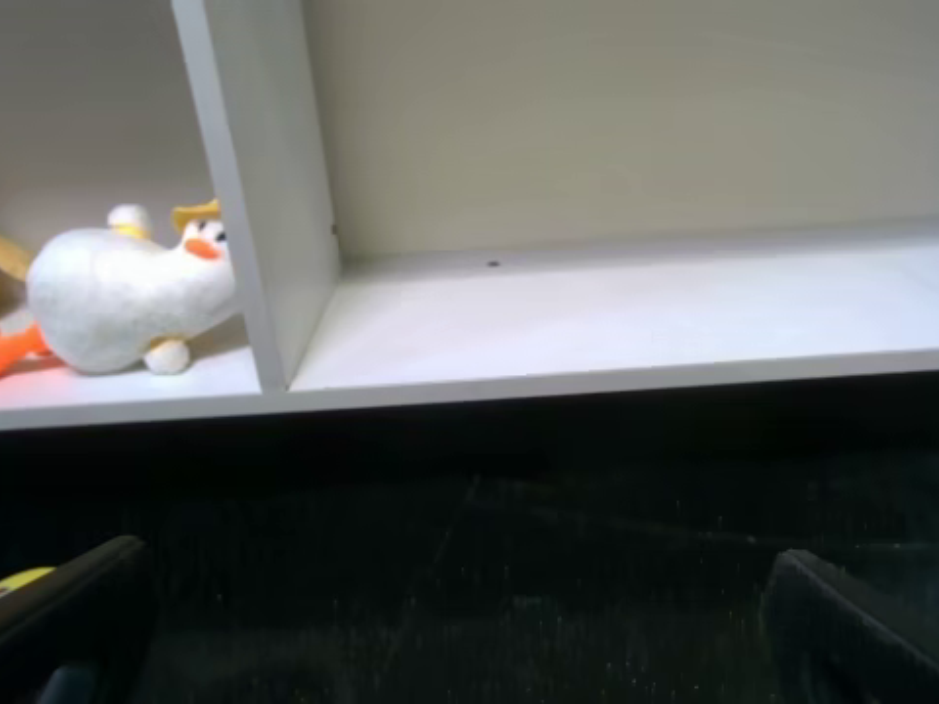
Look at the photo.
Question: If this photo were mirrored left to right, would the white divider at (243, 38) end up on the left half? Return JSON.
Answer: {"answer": "no"}

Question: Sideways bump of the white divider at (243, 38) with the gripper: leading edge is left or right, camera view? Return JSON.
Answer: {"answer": "left"}

